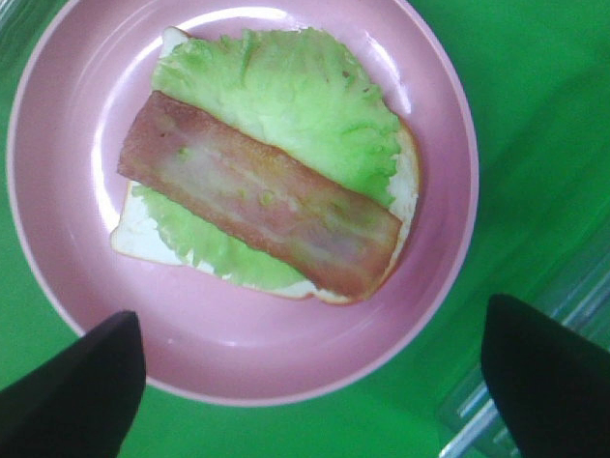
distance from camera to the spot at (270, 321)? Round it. about 25 cm
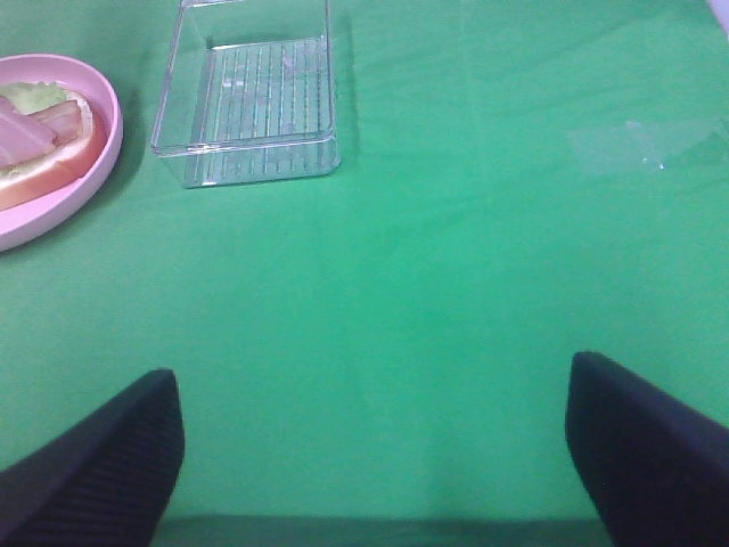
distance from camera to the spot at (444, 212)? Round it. about 41 cm
